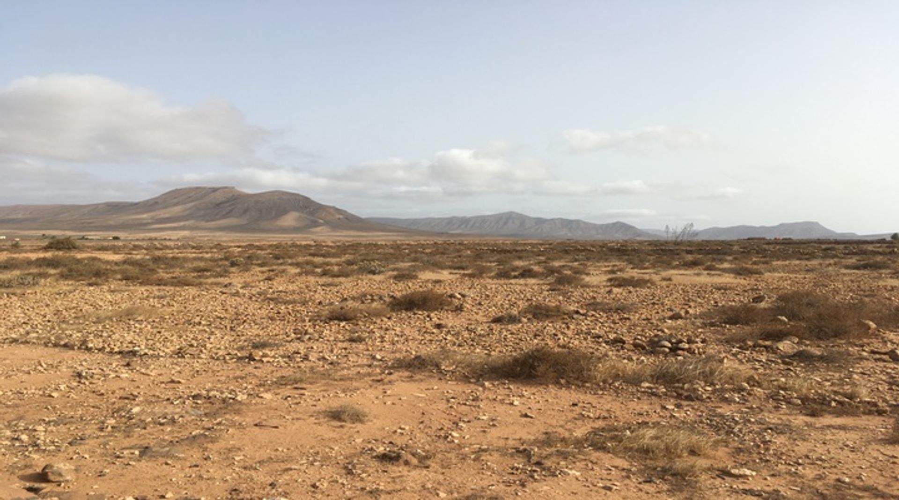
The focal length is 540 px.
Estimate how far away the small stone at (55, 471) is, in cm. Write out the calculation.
Opposite edges: (40, 473), (74, 473)
Actual size ≈ 29.4 cm
Size in pixels = 74 − 40 = 34 px
Depth = focal length × actual size / size in pixels = 540 × 29.4 / 34 = 466.9 cm
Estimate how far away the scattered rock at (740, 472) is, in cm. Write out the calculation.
Opposite edges: (728, 471), (756, 473)
Actual size ≈ 25.3 cm
Size in pixels = √((756 − 728)² + (473 − 471)²) = 28 px
Depth = focal length × actual size / size in pixels = 540 × 25.3 / 28 = 487.9 cm
